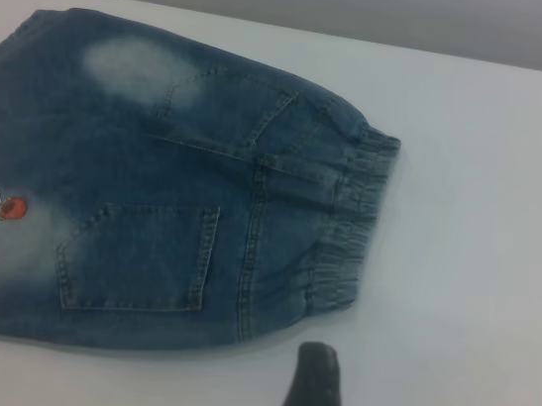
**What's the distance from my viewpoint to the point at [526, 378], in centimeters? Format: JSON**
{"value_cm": 47.1}

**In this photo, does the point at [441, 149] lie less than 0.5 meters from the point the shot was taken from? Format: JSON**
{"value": false}

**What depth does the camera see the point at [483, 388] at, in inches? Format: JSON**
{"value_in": 18.3}

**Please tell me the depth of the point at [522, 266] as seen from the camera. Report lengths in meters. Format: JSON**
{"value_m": 0.537}

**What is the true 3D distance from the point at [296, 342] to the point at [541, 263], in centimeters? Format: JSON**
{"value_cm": 23.2}

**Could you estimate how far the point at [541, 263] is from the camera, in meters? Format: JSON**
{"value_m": 0.539}

